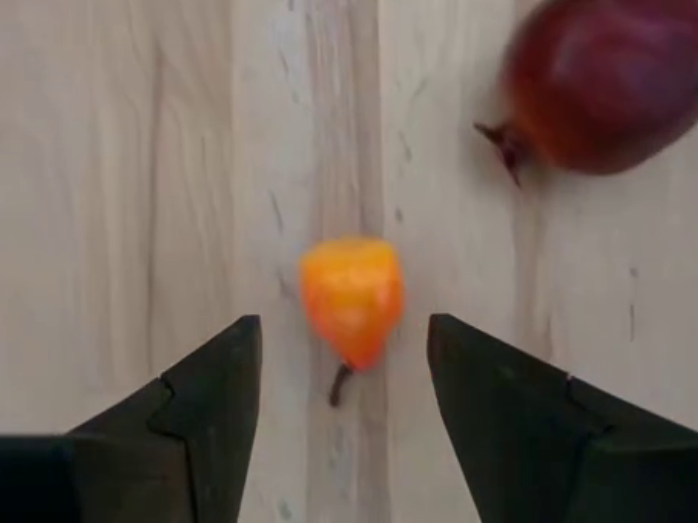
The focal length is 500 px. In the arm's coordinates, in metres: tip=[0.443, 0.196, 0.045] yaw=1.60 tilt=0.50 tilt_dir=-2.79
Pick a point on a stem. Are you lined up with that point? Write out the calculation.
Stem: pixel (339, 382)
Where the gripper would land: (348, 329)
Offset right in the image ≈ -0.003 m
Offset up in the image ≈ -0.017 m
Image right, in the arm's axes = (cos(yaw), sin(yaw)) = (cos(1.60), sin(1.60)) = (-0.029, 1.000)
Image up, in the arm's axes = (-sin(yaw), cos(yaw)) = (-1.000, -0.029)
Move = offset right * image right + offset up * image up = -0.003 * (-0.029, 1.000) + (-0.017) * (-1.000, -0.029) = (0.017, -0.003) m
Goal = tip + move = (0.443, 0.196) + (0.017, -0.003) = (0.460, 0.193) m
Length of the move = sqrt(0.017^2 + (-0.003)^2) = 0.017 m
Lined up (within 0.02 m)? 0.017 < 0.02, so yes
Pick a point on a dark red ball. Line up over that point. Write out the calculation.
Dark red ball: pixel (608, 71)
Where the gripper would land: (348, 329)
Offset right in the image ≈ 0.057 m
Offset up in the image ≈ 0.055 m
Image right, in the arm's axes = (cos(yaw), sin(yaw)) = (cos(1.60), sin(1.60)) = (-0.029, 1.000)
Image up, in the arm's axes = (-sin(yaw), cos(yaw)) = (-1.000, -0.029)
Move = offset right * image right + offset up * image up = 0.057 * (-0.029, 1.000) + 0.055 * (-1.000, -0.029) = (-0.057, 0.055) m
Goal = tip + move = (0.443, 0.196) + (-0.057, 0.055) = (0.386, 0.251) m
Length of the move = sqrt((-0.057)^2 + 0.055^2) = 0.079 m
Lined up before the move (within 0.02 m)? 0.079 >= 0.02, so no
